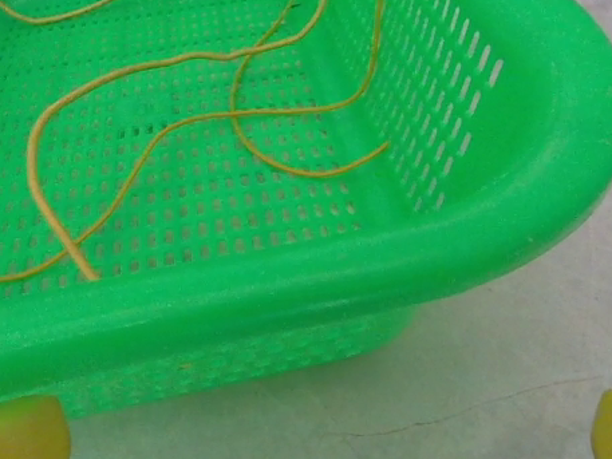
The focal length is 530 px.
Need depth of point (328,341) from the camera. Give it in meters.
0.146 m.
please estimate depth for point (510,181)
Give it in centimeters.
9.2 cm.
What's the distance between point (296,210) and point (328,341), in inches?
3.1 in.
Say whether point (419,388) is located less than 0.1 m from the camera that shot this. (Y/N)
N.
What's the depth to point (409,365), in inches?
6.8 in.
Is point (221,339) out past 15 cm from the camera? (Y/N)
N.
